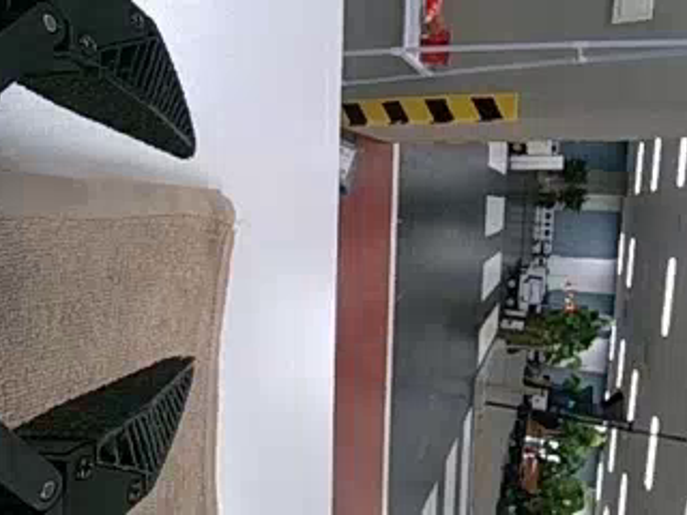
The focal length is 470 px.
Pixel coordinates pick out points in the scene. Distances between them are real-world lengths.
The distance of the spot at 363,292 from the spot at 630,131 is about 1.56 meters.
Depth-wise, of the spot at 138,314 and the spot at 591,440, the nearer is the spot at 138,314.
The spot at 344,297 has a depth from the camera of 2.48 meters.
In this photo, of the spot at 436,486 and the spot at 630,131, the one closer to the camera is the spot at 630,131.
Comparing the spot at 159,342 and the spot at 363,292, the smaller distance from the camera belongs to the spot at 159,342.
